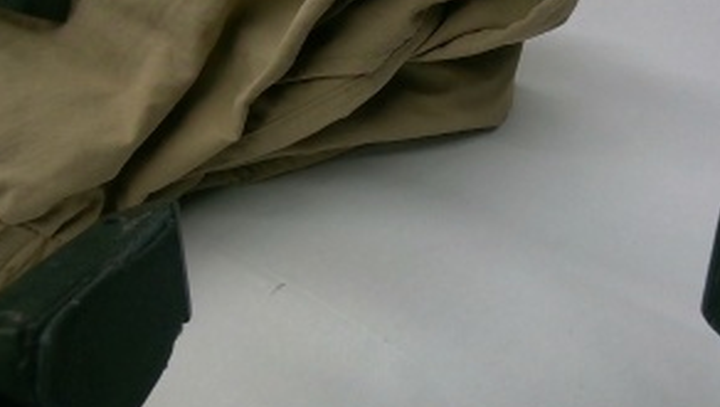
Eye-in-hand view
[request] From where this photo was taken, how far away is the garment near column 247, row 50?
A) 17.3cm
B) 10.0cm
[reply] A)
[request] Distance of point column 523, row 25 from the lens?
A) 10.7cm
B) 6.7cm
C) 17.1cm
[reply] C)
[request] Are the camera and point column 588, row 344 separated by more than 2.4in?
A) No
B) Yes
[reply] B)
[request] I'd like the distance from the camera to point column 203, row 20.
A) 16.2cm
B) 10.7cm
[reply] A)
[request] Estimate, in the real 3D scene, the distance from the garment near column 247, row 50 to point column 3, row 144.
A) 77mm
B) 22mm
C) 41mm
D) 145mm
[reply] A)
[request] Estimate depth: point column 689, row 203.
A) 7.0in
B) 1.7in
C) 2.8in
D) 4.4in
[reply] A)
